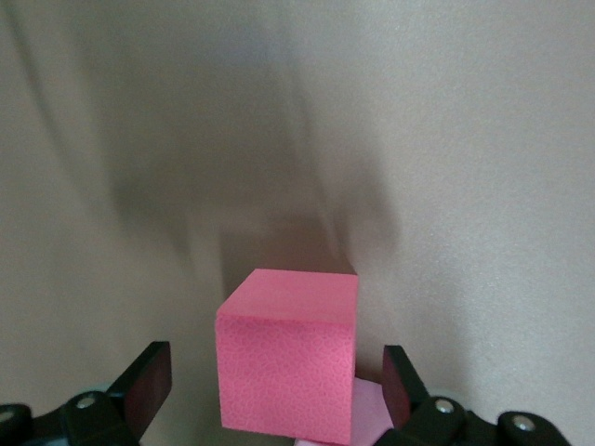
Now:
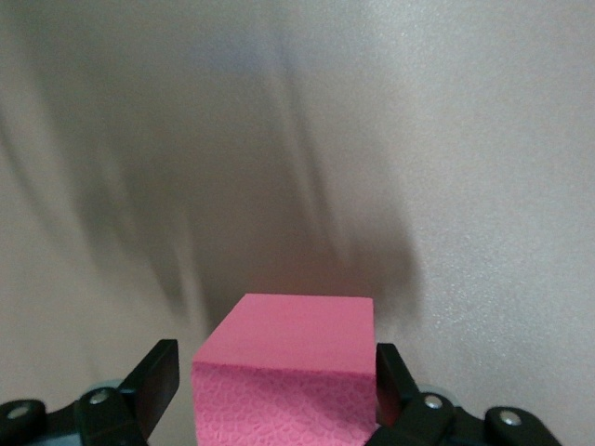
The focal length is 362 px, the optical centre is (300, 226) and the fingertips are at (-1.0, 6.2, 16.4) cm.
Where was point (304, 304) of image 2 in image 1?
[301, 278]
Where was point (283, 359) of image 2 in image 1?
[285, 314]
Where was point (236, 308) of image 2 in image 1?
[248, 278]
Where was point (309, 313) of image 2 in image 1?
[304, 285]
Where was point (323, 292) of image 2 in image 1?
[316, 269]
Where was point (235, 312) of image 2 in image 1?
[247, 282]
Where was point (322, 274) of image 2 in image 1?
[316, 255]
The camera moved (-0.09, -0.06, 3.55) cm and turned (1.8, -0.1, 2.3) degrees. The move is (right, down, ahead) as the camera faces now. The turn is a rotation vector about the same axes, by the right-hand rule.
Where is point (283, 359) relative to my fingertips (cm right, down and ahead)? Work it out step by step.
In image 1: (285, 314)
Lens distortion: small
Corrected for the turn = (285, 314) rotated by (-1.8, 0.1, -2.3) degrees = (289, 327)
Parallax in y = 327 - 359 = -32 px
Pixels from centre = 327 - 226 = 101 px
Depth = (focal length · move down - pixels from centre · move ahead) / parallax = (362 · (-0.06) - 101 · 3.55) / (-32) = (-21.72 - 358.55) / (-32) = -380.27 / (-32) = 11.9 cm
Right of the camera = (x - centre x) · depth / focal length = (283 - 300) · 11.9 / 362 = -0.6 cm
Down from the camera = (y - centre y) · depth / focal length = (359 - 226) · 11.9 / 362 = 4.4 cm
From the fingertips = (right, down, depth) - fingertips = (-0.6, 4.4, 11.9) - (-1.0, 6.2, 16.4) = (0.4, -1.8, -4.5) cm
Between the fingers? no
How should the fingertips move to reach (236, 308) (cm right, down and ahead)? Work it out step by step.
In image 1: (248, 278)
Lens distortion: small
Corrected for the turn = (248, 278) rotated by (-1.8, 0.1, -2.3) degrees = (251, 292)
Parallax in y = 292 - 308 = -16 px
Pixels from centre = 292 - 226 = 66 px
Depth = (focal length · move down - pixels from centre · move ahead) / parallax = (362 · (-0.06) - 66 · 3.55) / (-16) = (-21.72 - 234.3) / (-16) = -256.02 / (-16) = 16.0 cm
Right of the camera = (x - centre x) · depth / focal length = (236 - 300) · 16.0 / 362 = -2.8 cm
Down from the camera = (y - centre y) · depth / focal length = (308 - 226) · 16.0 / 362 = 3.6 cm
From the fingertips = (right, down, depth) - fingertips = (-2.8, 3.6, 16.0) - (-1.0, 6.2, 16.4) = (-1.8, -2.6, -0.4) cm
Between the fingers? no
